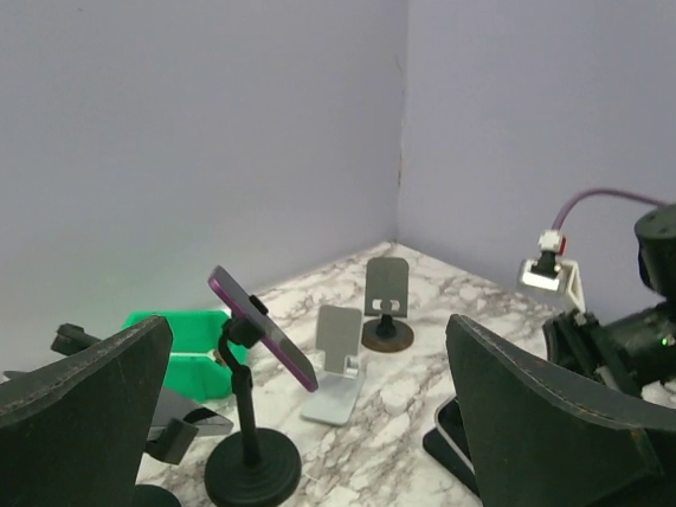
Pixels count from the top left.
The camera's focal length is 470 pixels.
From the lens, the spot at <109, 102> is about 25.2 inches away.
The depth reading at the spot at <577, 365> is 14.8 inches.
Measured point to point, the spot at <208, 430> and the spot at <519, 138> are 30.6 inches apart.
